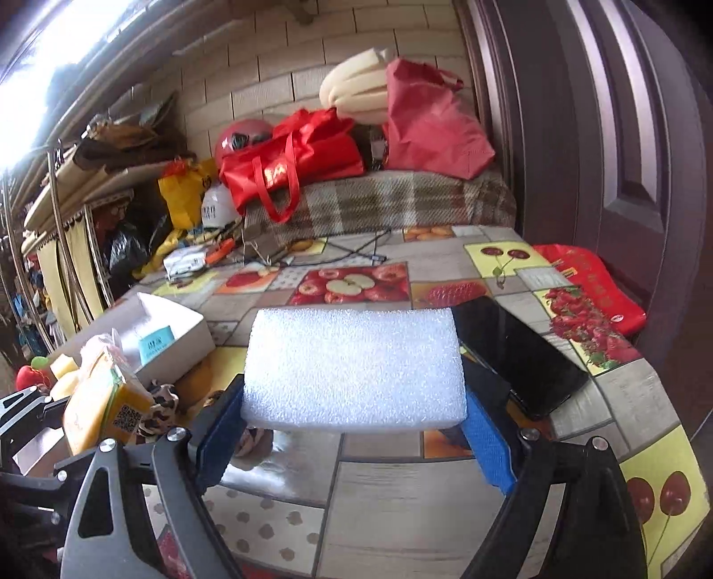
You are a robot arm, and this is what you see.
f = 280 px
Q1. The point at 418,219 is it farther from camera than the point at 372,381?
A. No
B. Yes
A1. B

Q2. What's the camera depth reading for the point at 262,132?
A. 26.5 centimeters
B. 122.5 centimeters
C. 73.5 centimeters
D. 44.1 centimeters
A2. C

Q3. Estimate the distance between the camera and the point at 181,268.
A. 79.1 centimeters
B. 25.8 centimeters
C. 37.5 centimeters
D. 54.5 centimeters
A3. D

